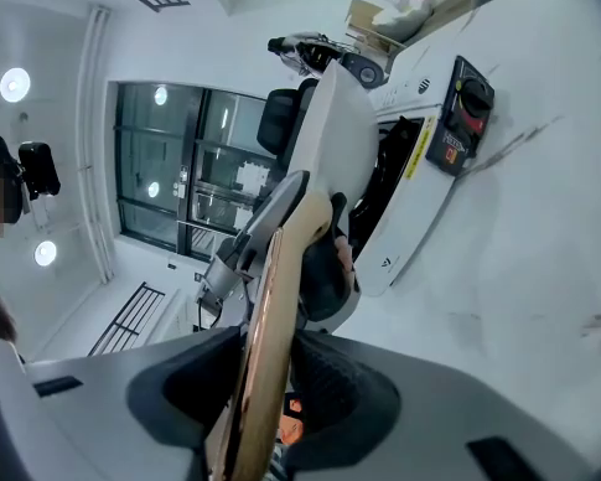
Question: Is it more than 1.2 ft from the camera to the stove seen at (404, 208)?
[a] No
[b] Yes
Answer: a

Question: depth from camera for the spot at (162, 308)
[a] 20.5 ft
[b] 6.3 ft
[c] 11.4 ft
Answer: c

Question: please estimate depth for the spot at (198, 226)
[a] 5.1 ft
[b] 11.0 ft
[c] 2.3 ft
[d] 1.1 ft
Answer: b

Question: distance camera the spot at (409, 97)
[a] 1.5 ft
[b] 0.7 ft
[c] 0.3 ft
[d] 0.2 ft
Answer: b

